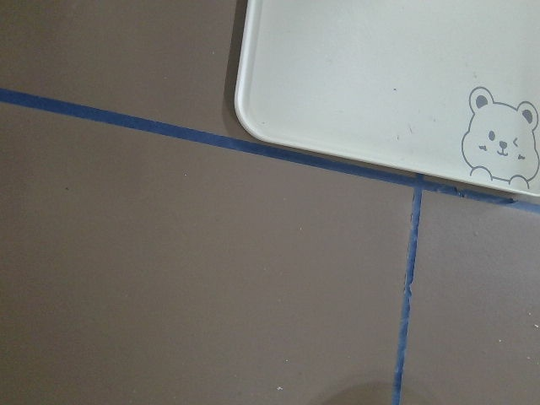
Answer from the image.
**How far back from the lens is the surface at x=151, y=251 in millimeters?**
312 millimeters

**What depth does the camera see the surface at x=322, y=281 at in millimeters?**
360 millimeters

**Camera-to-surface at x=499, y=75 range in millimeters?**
437 millimeters

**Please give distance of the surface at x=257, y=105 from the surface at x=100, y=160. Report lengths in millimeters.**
137 millimeters

